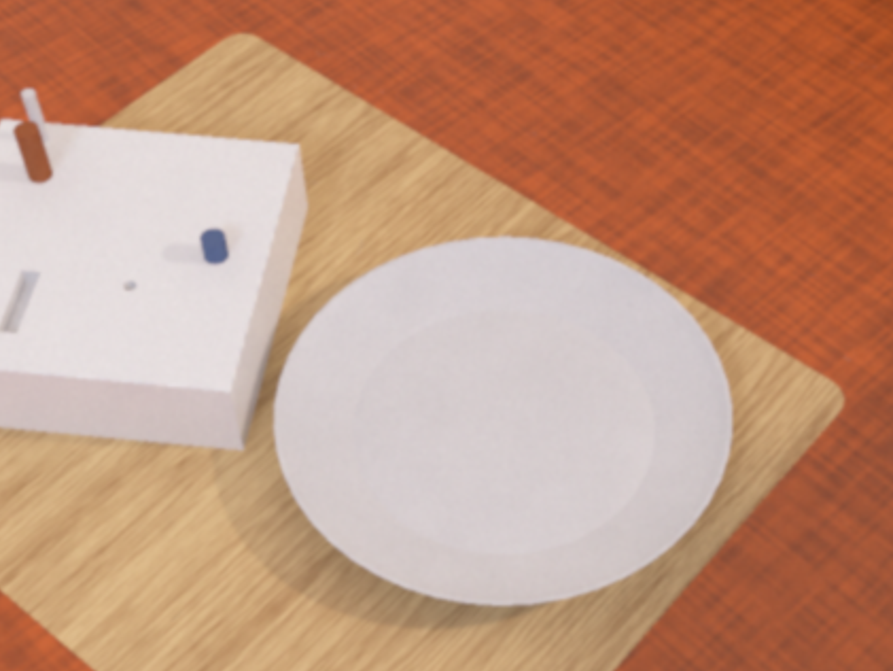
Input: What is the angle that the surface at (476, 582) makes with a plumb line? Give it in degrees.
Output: 65
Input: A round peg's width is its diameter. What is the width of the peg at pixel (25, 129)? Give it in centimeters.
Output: 1.0
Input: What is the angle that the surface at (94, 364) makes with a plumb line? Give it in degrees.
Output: 90
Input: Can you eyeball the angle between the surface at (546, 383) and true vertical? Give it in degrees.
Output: 90
